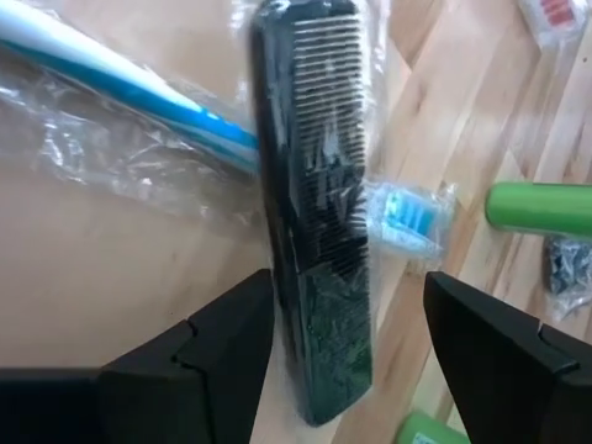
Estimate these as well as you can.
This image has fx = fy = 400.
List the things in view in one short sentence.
A dark comb, a blue-and-white toothbrush in clear wrapping, green objects and some other plastic-wrapped items lie on a wooden surface.

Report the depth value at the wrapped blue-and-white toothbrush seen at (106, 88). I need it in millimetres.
About 75 millimetres

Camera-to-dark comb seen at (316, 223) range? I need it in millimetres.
About 93 millimetres

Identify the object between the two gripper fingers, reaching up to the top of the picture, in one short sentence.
It is a dark comb in clear plastic wrapping.

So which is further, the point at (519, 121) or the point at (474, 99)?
The point at (519, 121)

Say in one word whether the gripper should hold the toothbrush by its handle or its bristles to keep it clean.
Handle

